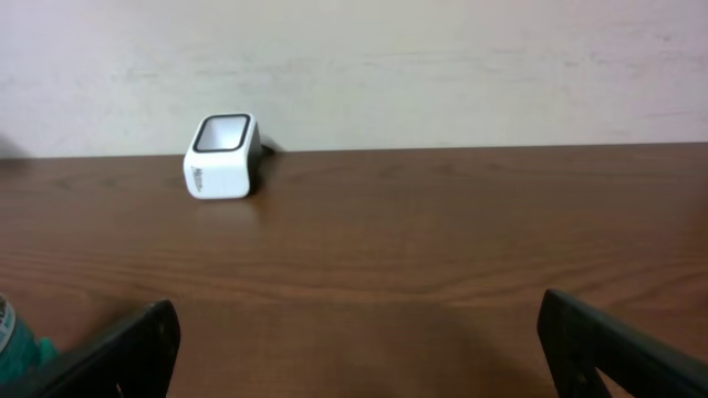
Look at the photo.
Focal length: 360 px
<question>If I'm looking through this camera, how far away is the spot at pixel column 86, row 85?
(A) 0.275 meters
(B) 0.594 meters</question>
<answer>B</answer>
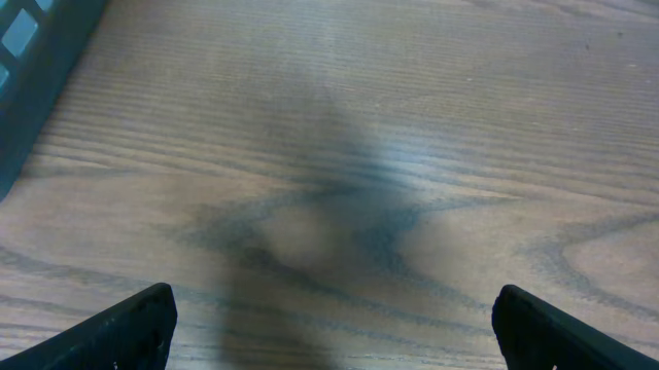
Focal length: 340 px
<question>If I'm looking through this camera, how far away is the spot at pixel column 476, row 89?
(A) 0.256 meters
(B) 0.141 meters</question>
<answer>A</answer>
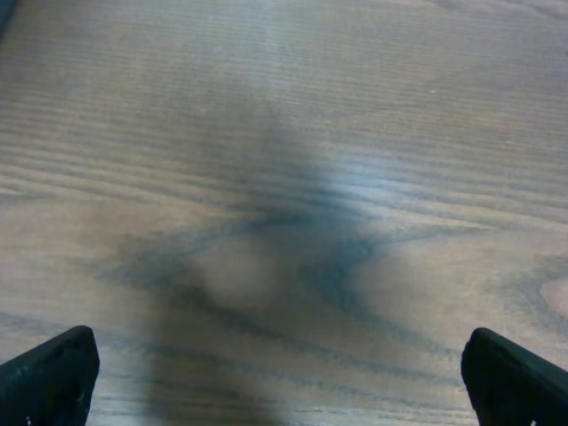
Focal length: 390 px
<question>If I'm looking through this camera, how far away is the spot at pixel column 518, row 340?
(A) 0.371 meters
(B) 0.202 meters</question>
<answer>B</answer>
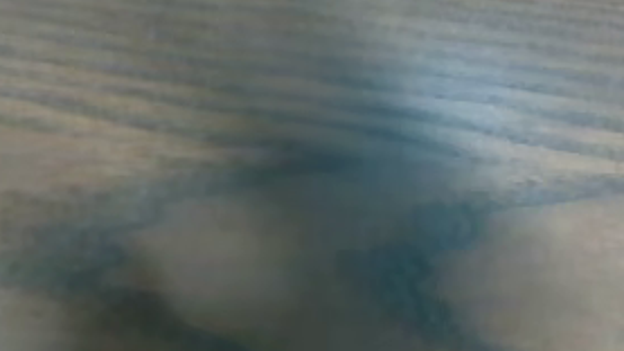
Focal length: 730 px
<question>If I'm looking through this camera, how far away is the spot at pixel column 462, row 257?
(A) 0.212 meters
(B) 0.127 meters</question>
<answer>A</answer>
